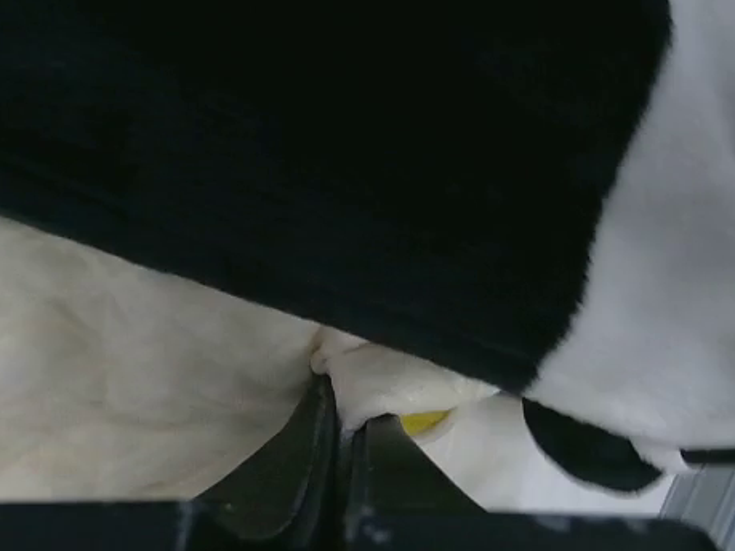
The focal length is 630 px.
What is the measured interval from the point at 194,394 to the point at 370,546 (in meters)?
0.123

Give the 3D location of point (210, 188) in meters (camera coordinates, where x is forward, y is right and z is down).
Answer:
(0.143, -0.035, -0.020)

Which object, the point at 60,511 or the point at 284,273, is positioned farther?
the point at 284,273

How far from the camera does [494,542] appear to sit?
0.031m

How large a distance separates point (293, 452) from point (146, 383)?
0.065 m

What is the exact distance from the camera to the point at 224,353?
5.68 inches

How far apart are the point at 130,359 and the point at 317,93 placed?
0.248 feet

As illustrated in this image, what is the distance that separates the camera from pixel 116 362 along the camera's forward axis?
0.472 ft

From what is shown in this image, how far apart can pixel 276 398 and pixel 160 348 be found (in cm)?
2.9

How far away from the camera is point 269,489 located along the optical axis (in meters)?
0.079

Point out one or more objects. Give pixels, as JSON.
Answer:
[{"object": "pillowcase", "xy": [273, 116]}, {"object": "pillow", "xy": [32, 356]}]

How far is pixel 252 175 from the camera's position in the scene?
0.145m

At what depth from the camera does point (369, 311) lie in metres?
0.143

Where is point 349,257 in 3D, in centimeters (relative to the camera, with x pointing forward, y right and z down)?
(14.6, -0.4, -0.4)

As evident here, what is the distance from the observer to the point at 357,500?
0.077 meters

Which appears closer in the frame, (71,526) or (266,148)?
(71,526)

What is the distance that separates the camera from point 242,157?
0.476ft
